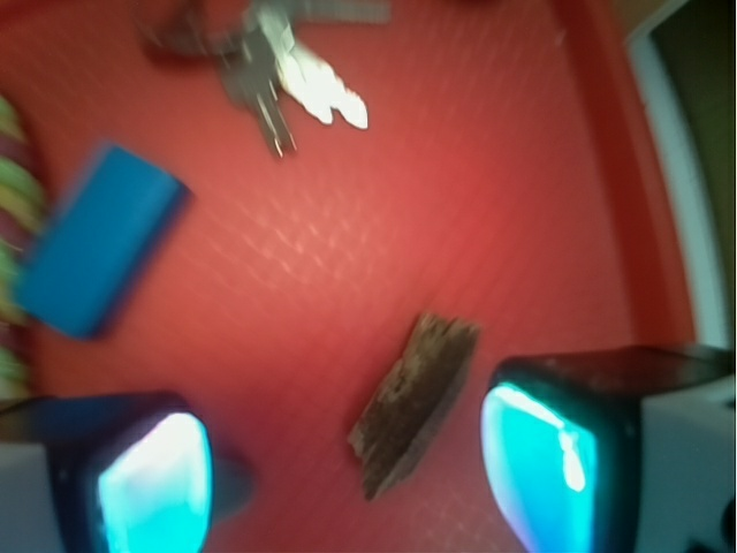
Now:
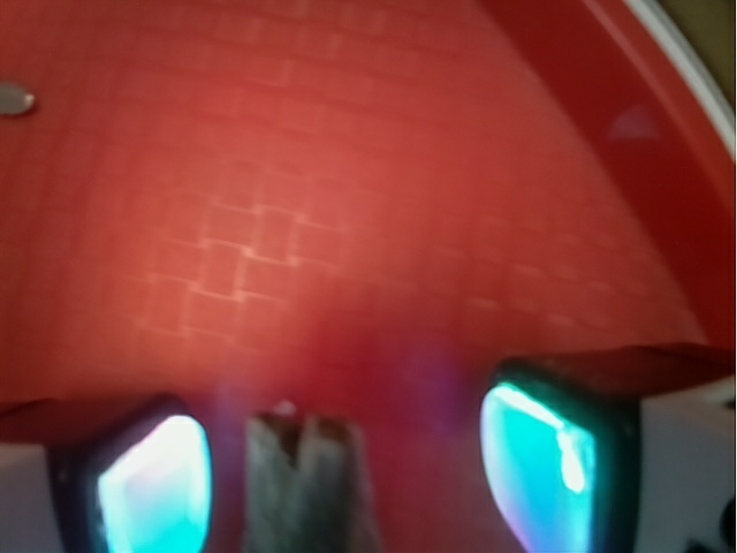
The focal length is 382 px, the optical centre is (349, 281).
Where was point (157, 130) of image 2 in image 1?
[421, 163]
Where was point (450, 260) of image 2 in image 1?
[529, 286]
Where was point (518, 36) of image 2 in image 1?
[609, 192]
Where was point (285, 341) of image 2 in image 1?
[440, 288]
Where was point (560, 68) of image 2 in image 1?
[621, 218]
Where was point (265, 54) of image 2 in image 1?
[485, 149]
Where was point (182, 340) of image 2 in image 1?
[395, 266]
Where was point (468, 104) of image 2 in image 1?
[569, 215]
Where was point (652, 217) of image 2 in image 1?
[634, 310]
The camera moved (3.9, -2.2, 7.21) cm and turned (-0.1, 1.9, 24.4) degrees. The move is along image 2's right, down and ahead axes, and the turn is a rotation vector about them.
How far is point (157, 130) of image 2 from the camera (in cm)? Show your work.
Same point in image 1: (421, 163)
Lens distortion: small
Without the rotation = (421, 163) rotated by (0.1, -1.9, -24.4) degrees = (353, 146)
Shift in x = 353 − 157 = 196 px
Pixels from centre = 353 − 349 = 4 px
Depth = (focal length × move right − pixels from centre × move ahead) / shift = (382 × 3.9 − 4 × 7.21) / 196 = (1489.8 − 28.84) / 196 = 1460.96 / 196 = 7.5 cm
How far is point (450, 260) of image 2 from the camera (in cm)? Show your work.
Same point in image 1: (529, 286)
Lens distortion: small
Without the rotation = (529, 286) rotated by (0.1, -1.9, -24.4) degrees = (500, 214)
Shift in x = 500 − 450 = 50 px
Pixels from centre = 500 − 349 = 151 px
Depth = (focal length × move right − pixels from centre × move ahead) / shift = (382 × 3.9 − 151 × 7.21) / 50 = (1489.8 − 1088.71) / 50 = 401.09 / 50 = 8.0 cm
